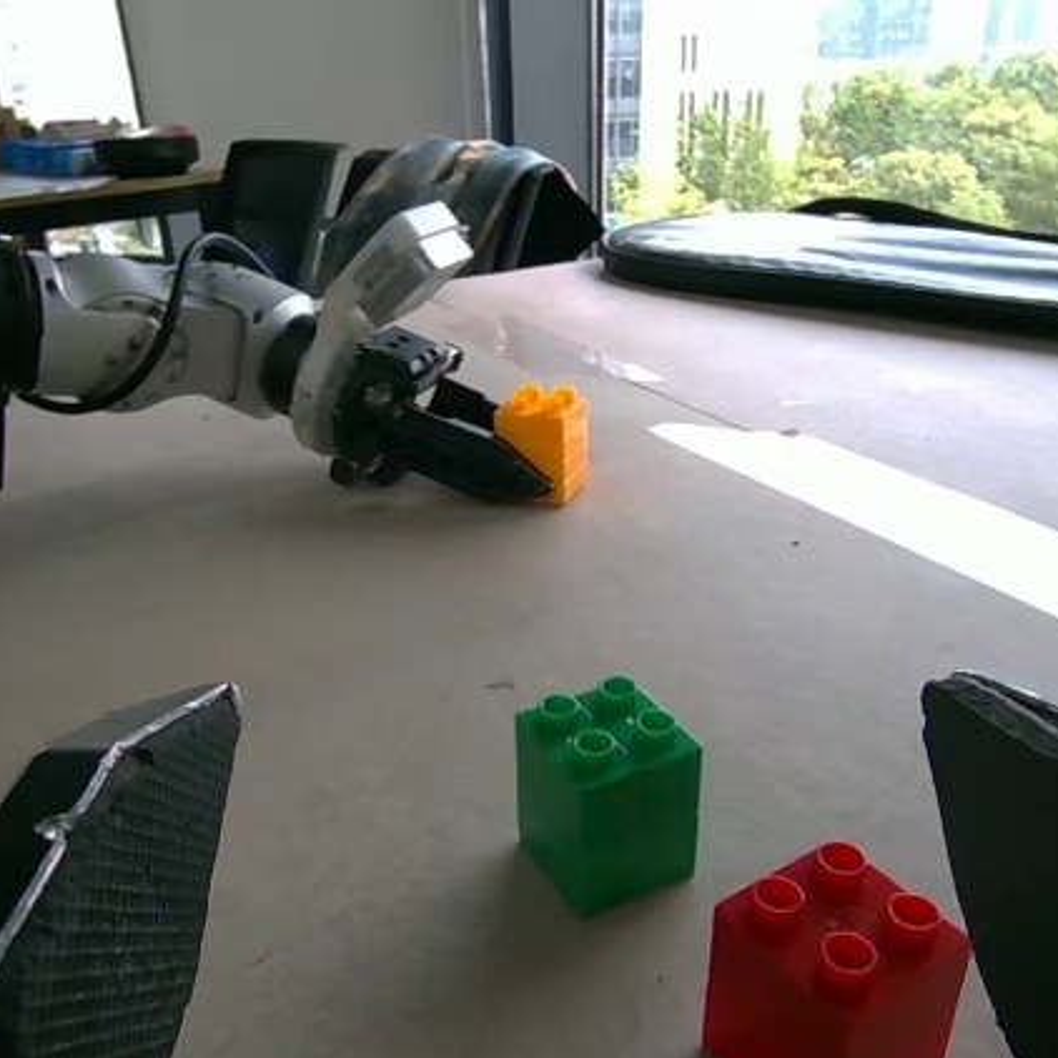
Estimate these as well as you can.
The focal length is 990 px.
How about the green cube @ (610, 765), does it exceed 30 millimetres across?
yep
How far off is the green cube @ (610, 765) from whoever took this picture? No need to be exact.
208 millimetres
